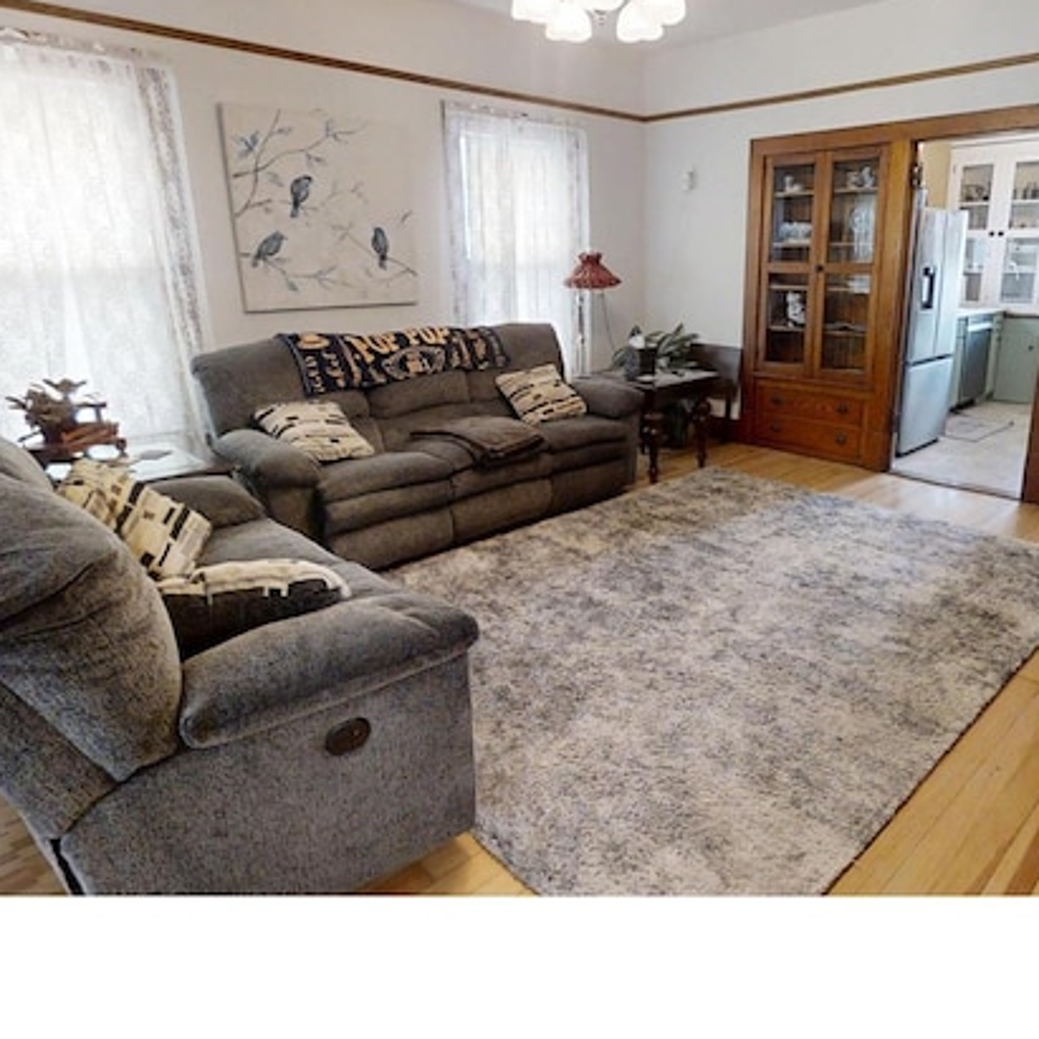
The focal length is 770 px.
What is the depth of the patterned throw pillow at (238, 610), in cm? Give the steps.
Endpoints: (174, 632), (339, 573)
Real span ≈ 36.1 cm
Span in the image = √((339 - 174)² + (632 - 573)²) = 175 px
Depth = focal length × real span / span in the image = 770 × 36.1 / 175 = 158.8 cm
